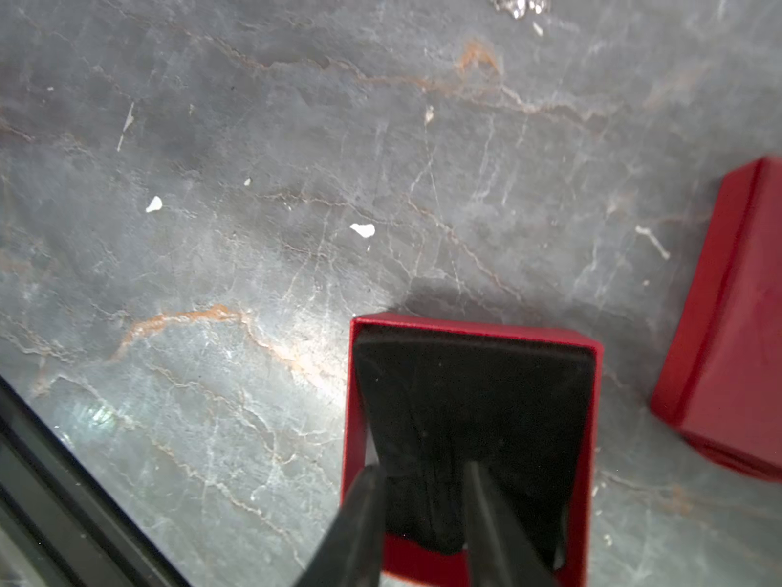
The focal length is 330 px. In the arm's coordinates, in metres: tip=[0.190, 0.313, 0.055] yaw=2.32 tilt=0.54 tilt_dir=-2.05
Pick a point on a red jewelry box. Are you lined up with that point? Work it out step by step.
Red jewelry box: at (779, 390)
Where the gripper would land: (434, 455)
Error right in the image ≈ 0.105 m
Error up in the image ≈ 0.024 m
Image right, in the arm's axes = (cos(yaw), sin(yaw)) = (cos(2.32), sin(2.32)) = (-0.681, 0.732)
Image up, in the arm's axes = (-sin(yaw), cos(yaw)) = (-0.732, -0.681)
Move = error right · image right + error up · image up = 0.105 · (-0.681, 0.732) + 0.024 · (-0.732, -0.681) = (-0.089, 0.061) m
Goal = tip + move = (0.190, 0.313) + (-0.089, 0.061) = (0.101, 0.374) m
Length of the move = √((-0.089)² + 0.061²) = 0.108 m
Lined up (within 0.02 m)? 0.108 ≥ 0.02, so no
